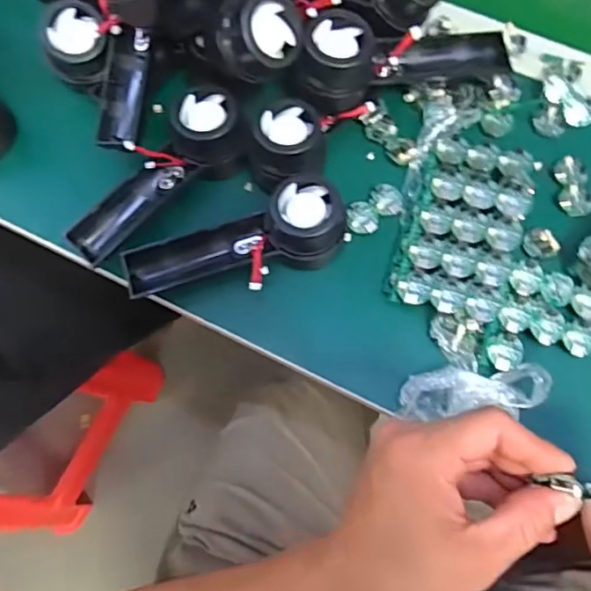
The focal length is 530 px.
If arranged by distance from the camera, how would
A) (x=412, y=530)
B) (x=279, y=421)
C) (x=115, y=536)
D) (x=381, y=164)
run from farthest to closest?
1. (x=115, y=536)
2. (x=279, y=421)
3. (x=381, y=164)
4. (x=412, y=530)

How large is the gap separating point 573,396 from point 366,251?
0.177 m

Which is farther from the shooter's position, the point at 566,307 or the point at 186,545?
the point at 186,545

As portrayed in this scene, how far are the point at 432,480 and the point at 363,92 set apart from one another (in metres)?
0.286

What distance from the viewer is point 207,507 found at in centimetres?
54.3

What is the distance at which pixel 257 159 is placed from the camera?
396 millimetres

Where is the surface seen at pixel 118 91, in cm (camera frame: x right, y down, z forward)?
(-13.3, -15.4, 40.1)

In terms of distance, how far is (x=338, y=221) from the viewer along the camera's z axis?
1.202 ft

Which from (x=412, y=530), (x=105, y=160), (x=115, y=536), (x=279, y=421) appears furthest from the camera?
(x=115, y=536)

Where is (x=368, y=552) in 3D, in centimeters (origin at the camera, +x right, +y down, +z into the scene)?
(3.3, 11.5, 23.8)

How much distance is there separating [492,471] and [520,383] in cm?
9.2

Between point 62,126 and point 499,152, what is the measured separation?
36.9 cm

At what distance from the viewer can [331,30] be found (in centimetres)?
38.1

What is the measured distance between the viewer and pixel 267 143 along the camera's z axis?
37.3cm

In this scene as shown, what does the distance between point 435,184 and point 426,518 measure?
0.803 ft

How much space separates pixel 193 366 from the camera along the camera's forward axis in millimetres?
1145

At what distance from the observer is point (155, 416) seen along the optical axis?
1022mm

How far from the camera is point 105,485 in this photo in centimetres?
100.4

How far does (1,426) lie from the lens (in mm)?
604

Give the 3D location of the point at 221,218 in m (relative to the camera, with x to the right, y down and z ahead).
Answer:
(-0.058, -0.060, 0.417)

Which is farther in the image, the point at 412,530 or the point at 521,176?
the point at 521,176

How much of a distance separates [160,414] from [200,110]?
765 millimetres

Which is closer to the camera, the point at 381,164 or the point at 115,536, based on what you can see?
the point at 381,164
